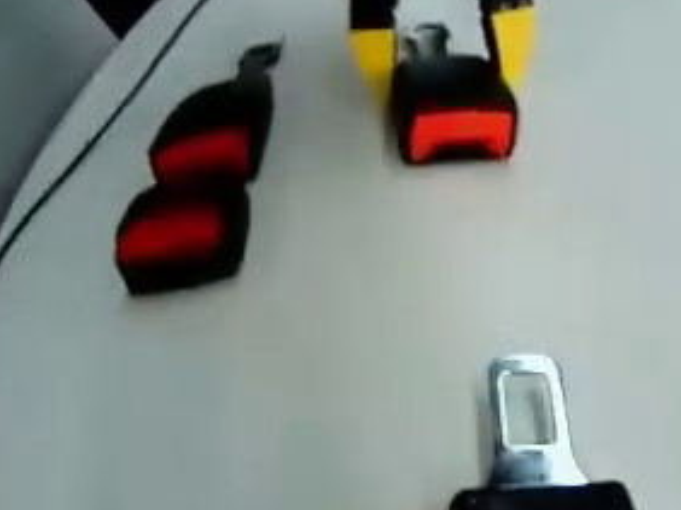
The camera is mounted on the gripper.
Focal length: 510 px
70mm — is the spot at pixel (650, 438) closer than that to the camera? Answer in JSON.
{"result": false}
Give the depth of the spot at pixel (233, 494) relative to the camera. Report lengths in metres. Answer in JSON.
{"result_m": 0.148}
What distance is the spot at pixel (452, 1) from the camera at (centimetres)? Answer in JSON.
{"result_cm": 37.8}
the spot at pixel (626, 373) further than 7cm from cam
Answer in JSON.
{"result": true}
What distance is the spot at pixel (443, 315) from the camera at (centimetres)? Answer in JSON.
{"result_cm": 17.7}
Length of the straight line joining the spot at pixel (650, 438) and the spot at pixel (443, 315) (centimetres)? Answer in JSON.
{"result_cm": 8.3}
